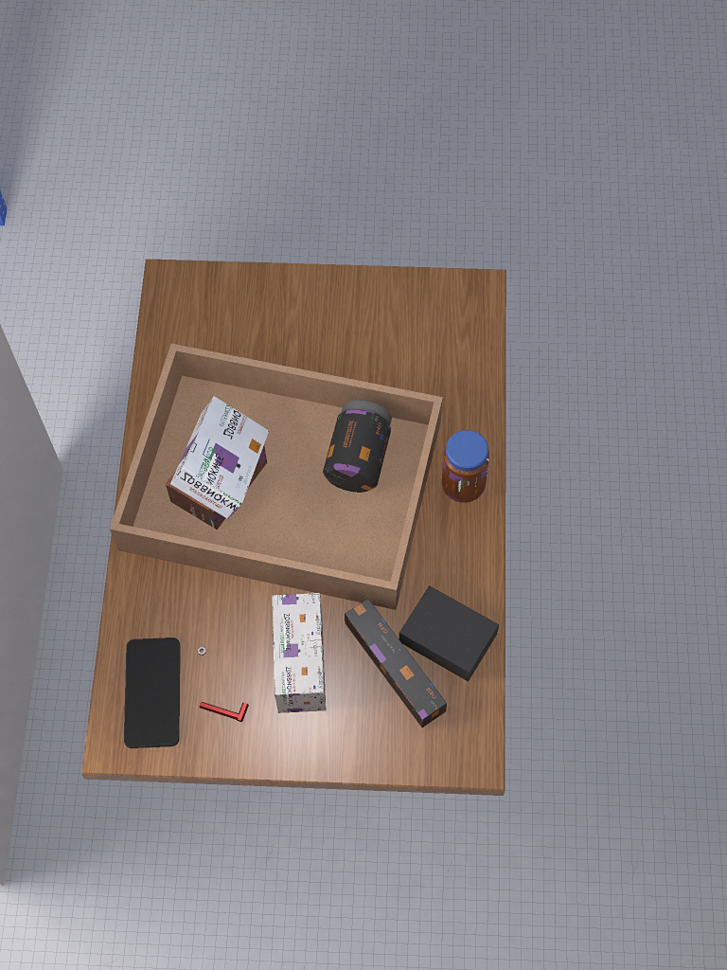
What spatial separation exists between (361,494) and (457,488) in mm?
143

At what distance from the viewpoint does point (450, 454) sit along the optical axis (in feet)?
6.748

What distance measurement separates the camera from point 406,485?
2.161 metres

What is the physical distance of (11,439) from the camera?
2.653 metres

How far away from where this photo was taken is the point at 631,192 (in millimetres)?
3333

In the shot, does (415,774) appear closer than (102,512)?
Yes

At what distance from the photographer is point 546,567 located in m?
2.952

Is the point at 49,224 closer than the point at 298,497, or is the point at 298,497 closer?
the point at 298,497

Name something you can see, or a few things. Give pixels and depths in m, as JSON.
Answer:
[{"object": "hex key", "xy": [225, 711], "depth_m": 2.015}]

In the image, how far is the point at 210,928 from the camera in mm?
2665

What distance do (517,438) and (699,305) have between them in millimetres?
507

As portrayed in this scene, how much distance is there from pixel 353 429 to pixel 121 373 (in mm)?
1158

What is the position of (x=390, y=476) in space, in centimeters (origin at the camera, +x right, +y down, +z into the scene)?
(3.9, -1.2, 216.7)

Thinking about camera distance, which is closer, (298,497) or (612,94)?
(298,497)

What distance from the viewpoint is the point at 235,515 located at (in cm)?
214.3

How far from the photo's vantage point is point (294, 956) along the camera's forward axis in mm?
2643

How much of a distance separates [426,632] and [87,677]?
1.049 metres

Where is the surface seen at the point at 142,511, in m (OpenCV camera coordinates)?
(-0.314, 0.038, 2.148)
